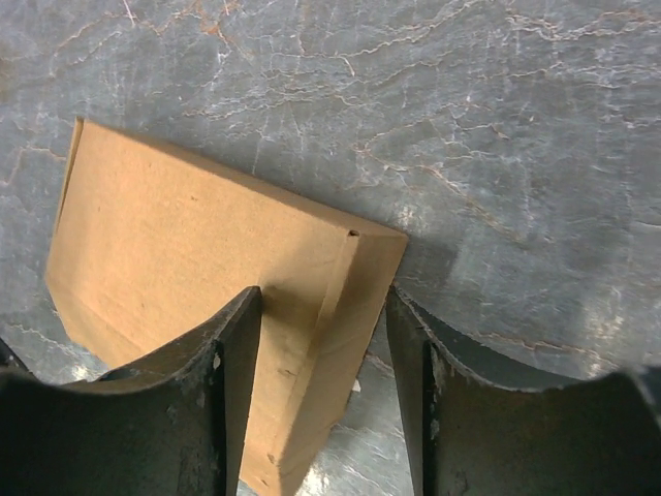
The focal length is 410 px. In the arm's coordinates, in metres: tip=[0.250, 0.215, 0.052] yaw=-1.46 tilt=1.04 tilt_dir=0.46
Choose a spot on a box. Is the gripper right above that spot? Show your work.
Box: at (166, 231)
Where the gripper would land: (322, 298)
Error right in the image ≈ -0.073 m
Error up in the image ≈ 0.028 m
Image right, in the arm's axes = (cos(yaw), sin(yaw)) = (cos(-1.46), sin(-1.46)) = (0.111, -0.994)
Image up, in the arm's axes = (-sin(yaw), cos(yaw)) = (0.994, 0.111)
Move = error right × image right + error up × image up = -0.073 × (0.111, -0.994) + 0.028 × (0.994, 0.111) = (0.020, 0.076) m
New position = tip + move = (0.250, 0.215) + (0.020, 0.076) = (0.270, 0.291) m
Distance to move = √(0.020² + 0.076²) = 0.079 m
Lined up (within 0.02 m)? 0.079 ≥ 0.02, so no
